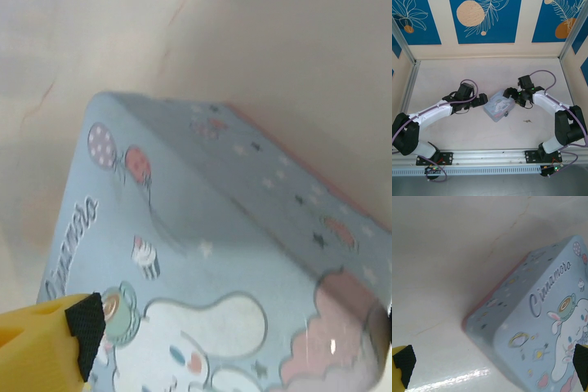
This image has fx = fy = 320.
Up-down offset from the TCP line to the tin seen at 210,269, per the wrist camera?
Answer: Approximately 0.3 inches up.
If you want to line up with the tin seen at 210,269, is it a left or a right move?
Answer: Left.
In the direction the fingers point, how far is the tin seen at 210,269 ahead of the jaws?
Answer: Roughly 0.4 inches ahead of the tips.
